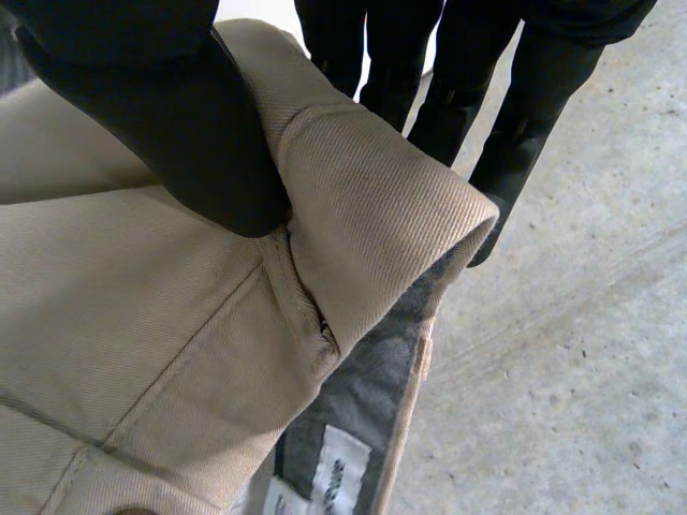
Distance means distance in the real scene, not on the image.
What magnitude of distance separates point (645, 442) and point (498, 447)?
182 millimetres

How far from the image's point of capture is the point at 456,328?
702 millimetres

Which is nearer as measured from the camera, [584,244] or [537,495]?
[537,495]

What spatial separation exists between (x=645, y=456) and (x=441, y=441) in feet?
0.857

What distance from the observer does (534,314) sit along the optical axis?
0.657 meters

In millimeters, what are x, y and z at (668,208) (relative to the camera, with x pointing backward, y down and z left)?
(-629, -68, -494)

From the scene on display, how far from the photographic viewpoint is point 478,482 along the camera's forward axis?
1.982 ft

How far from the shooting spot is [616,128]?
2.323ft

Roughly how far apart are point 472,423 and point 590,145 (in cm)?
50.4

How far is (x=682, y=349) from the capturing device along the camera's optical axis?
1.835ft

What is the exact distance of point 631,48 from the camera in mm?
746

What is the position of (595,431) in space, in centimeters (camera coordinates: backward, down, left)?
(-56.7, 24.1, -34.6)

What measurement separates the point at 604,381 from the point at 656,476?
0.120 m

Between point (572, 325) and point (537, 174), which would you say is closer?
point (572, 325)

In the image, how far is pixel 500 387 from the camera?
25.13 inches

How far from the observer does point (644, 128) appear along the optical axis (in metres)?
0.688

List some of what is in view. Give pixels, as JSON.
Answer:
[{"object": "folded waistband", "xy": [375, 204]}]

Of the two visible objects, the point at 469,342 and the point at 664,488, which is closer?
the point at 664,488
